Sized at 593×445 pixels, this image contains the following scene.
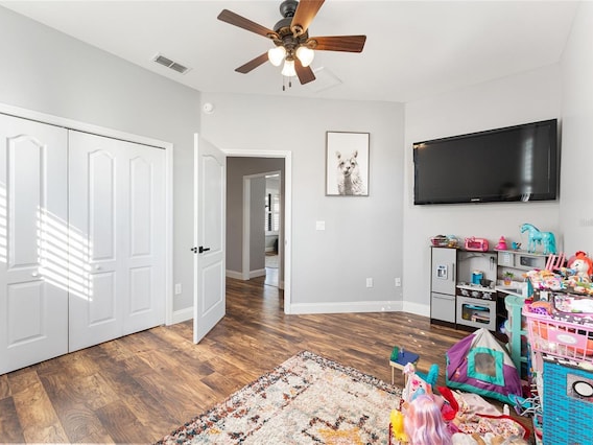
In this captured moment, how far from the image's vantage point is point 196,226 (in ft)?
9.08

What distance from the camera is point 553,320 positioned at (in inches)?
53.1

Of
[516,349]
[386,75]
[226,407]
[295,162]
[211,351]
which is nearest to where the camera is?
[226,407]

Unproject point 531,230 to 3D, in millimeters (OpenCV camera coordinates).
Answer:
(2215, 75, 2826)

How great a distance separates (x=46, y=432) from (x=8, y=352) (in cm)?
100

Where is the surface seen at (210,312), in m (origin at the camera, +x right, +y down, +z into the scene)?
(-0.94, 0.98, 3.07)

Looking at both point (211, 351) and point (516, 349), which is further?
point (211, 351)

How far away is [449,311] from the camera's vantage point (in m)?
3.31

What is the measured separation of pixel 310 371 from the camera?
2.29 metres

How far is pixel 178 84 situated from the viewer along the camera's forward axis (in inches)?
129

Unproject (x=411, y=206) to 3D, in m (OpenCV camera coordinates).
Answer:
(1.51, -0.21, 3.87)

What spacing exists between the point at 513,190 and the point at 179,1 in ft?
11.3

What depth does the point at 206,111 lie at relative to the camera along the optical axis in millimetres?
3487

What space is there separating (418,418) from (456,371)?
1.30 m

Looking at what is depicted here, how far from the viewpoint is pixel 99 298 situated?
2.67 m

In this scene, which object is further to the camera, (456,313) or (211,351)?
(456,313)

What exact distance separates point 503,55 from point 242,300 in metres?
4.16

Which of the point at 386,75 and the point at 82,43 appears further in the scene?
the point at 386,75

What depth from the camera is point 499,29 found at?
2.40 metres

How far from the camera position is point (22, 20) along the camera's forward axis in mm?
2157

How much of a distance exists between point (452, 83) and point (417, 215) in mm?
1582

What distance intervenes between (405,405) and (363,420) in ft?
2.31

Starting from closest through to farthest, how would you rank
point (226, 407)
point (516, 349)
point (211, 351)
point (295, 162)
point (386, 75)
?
point (226, 407) → point (516, 349) → point (211, 351) → point (386, 75) → point (295, 162)
